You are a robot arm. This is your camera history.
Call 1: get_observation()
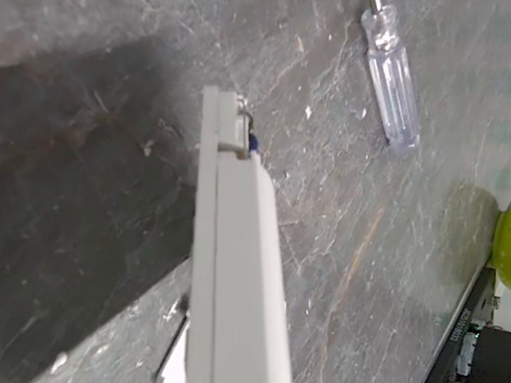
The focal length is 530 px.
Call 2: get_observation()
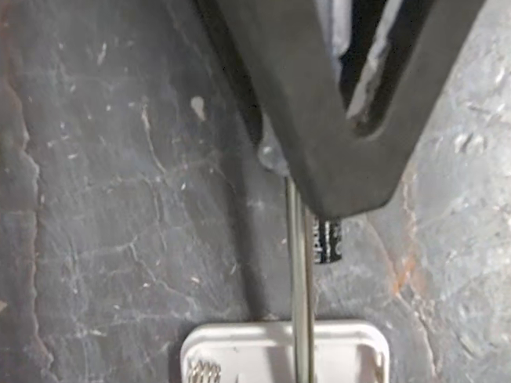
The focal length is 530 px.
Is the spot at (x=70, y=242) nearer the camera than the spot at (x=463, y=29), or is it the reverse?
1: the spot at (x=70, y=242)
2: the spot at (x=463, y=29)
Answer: 2
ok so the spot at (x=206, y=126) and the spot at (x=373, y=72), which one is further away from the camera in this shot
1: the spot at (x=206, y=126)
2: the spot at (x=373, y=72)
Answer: 1
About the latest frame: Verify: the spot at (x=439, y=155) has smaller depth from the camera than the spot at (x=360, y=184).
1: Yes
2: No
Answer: 2
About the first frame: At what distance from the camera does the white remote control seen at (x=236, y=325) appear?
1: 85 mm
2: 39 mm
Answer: 1
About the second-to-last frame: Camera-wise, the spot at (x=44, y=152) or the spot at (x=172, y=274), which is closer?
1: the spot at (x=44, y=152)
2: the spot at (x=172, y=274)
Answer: 1
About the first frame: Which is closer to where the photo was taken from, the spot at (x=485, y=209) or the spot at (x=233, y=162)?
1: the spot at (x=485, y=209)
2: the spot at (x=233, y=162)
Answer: 2
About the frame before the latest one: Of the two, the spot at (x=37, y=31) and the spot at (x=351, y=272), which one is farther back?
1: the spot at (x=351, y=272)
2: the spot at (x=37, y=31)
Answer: 1
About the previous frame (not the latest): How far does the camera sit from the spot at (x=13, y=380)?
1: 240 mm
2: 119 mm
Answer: 2
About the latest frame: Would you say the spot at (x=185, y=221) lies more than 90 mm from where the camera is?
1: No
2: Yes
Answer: 2
